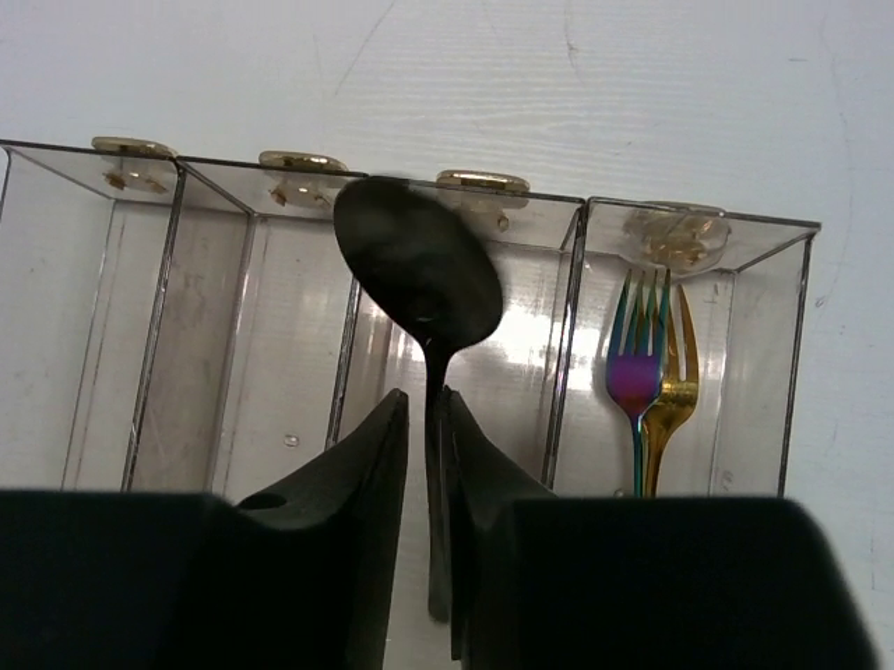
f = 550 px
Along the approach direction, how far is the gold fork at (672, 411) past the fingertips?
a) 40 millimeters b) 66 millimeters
a

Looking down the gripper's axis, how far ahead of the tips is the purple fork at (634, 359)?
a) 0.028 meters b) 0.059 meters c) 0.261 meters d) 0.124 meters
b

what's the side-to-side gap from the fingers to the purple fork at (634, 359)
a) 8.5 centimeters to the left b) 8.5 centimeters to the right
b

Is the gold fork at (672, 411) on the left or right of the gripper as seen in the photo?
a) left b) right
b

